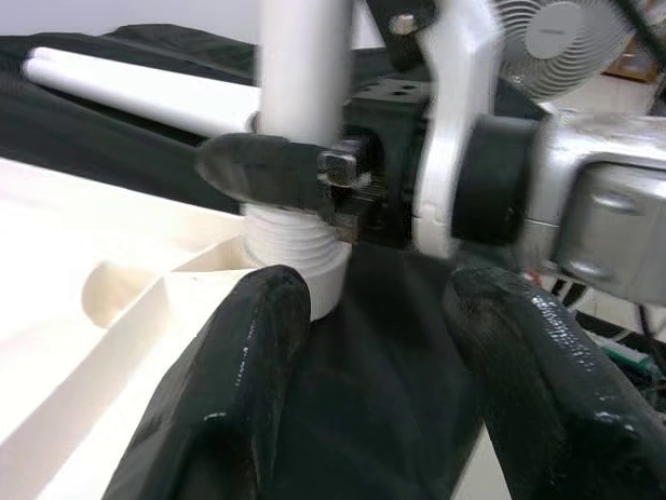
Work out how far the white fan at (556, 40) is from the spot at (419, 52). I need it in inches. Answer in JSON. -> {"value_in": 24.6}
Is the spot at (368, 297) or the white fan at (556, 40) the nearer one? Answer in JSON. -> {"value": "spot at (368, 297)"}
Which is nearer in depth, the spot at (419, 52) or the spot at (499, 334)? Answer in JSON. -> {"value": "spot at (499, 334)"}
